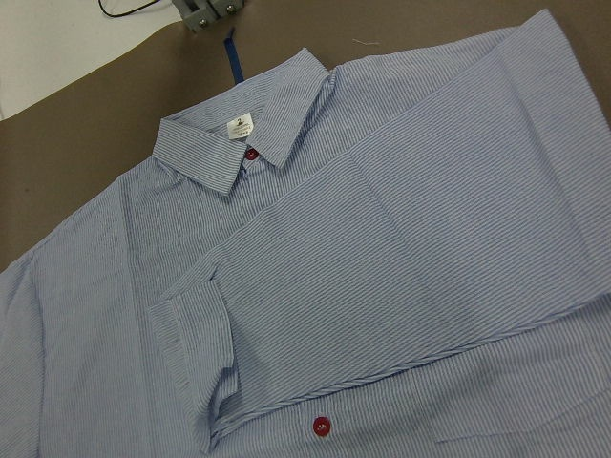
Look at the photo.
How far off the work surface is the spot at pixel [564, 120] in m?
0.017 meters
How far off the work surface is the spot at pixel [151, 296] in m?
0.000 meters
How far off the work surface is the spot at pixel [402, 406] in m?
0.015 meters
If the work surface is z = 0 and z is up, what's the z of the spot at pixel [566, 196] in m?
0.015 meters
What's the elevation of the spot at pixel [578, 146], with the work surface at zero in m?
0.018 meters
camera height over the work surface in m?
0.344 meters
